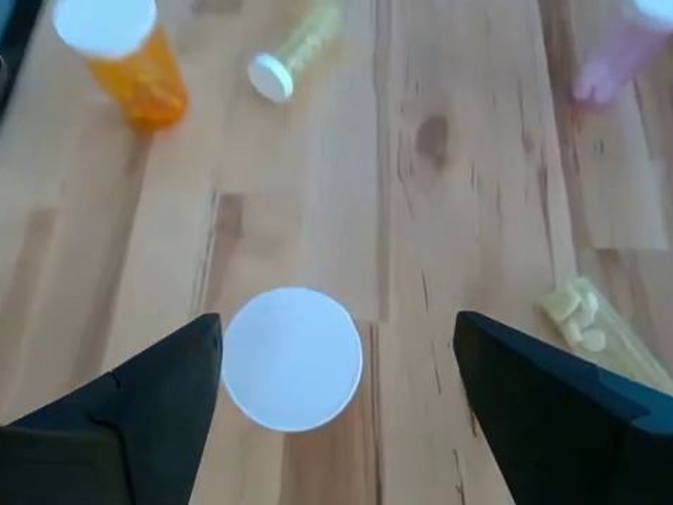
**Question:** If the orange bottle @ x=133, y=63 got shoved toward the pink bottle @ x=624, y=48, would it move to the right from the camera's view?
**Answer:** yes

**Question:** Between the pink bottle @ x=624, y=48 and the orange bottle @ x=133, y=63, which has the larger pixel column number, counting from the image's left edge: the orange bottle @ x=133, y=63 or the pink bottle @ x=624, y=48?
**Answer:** the pink bottle

